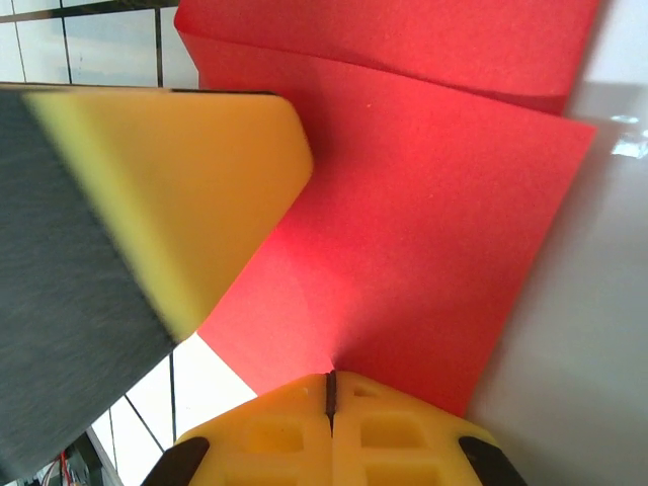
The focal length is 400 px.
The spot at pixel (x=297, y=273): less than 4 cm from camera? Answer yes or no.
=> no
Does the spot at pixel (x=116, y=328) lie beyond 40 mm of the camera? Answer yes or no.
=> yes
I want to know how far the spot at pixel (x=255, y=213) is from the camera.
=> It's roughly 6.4 cm from the lens.
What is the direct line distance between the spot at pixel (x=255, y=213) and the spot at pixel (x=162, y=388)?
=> Looks like 15.6 cm.
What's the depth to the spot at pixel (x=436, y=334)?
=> Depth: 7.4 cm.
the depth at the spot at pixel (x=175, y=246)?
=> The camera is 5.3 cm from the spot at pixel (x=175, y=246).
